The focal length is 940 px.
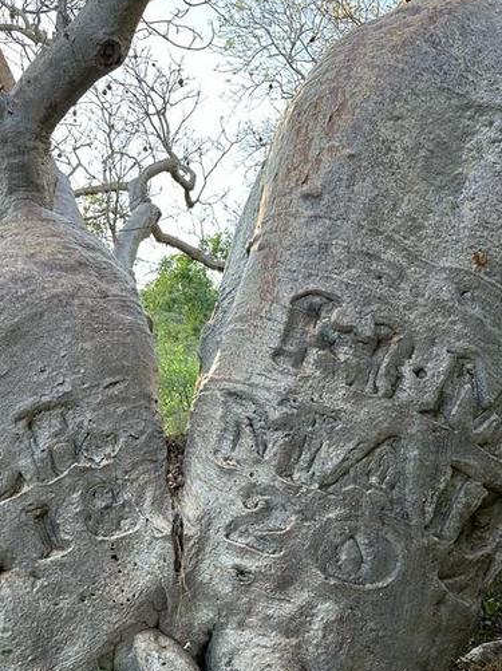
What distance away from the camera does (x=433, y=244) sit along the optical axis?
2937 millimetres

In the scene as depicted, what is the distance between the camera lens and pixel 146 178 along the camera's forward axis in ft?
25.7

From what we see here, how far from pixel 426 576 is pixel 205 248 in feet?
25.2

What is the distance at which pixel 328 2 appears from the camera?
8970 mm

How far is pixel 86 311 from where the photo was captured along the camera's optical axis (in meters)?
3.15

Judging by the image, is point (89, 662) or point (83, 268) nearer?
point (89, 662)

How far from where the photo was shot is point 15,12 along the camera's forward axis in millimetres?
5355

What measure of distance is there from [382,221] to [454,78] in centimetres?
51

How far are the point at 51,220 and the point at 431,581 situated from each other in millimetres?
1944

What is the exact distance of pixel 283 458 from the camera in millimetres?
2879

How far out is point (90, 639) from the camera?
2793mm

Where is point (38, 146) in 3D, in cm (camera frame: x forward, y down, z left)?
(385, -76, 86)

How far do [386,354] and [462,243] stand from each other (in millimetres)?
404

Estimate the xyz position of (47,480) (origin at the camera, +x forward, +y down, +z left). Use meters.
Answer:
(2.87, 0.45, 0.63)

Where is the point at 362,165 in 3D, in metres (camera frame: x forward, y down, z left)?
(3.01, -0.52, -0.34)

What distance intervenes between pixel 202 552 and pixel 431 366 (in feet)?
2.97

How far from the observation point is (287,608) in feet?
9.24

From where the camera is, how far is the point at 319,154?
309cm

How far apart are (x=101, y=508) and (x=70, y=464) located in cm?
17
